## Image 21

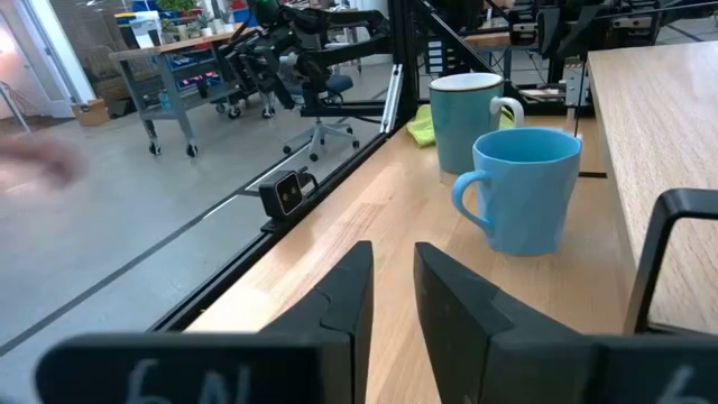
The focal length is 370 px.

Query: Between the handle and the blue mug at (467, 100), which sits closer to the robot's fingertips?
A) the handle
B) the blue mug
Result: A)
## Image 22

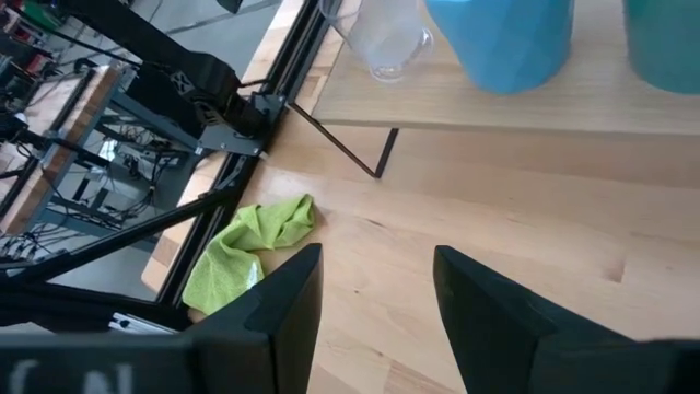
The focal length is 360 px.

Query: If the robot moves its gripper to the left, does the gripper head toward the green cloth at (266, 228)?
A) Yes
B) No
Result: A)
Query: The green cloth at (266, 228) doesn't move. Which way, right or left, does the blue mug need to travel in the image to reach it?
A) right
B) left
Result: B)
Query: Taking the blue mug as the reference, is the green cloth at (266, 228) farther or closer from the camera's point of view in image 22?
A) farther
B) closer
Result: A)
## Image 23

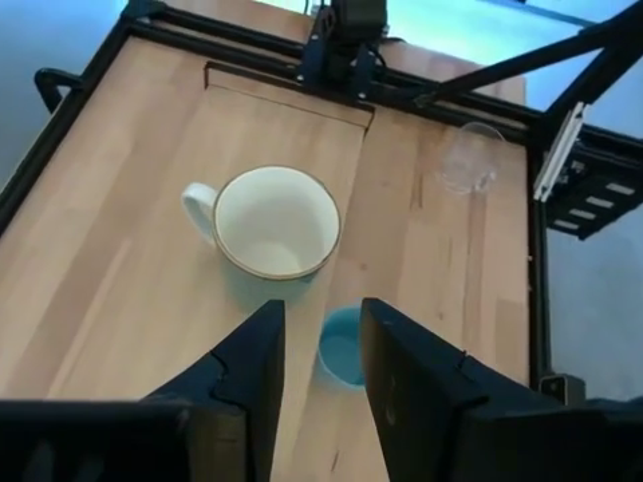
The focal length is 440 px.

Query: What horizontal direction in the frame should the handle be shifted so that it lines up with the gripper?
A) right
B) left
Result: A)
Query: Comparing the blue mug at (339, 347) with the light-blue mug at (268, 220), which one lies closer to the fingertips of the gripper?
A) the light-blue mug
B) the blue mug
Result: A)
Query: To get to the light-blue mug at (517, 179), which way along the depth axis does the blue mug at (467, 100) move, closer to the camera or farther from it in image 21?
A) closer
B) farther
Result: A)
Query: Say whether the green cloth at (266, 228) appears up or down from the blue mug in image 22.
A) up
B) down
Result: B)
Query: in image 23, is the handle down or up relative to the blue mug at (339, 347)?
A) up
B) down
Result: A)
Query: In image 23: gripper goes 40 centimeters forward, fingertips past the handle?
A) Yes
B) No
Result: A)
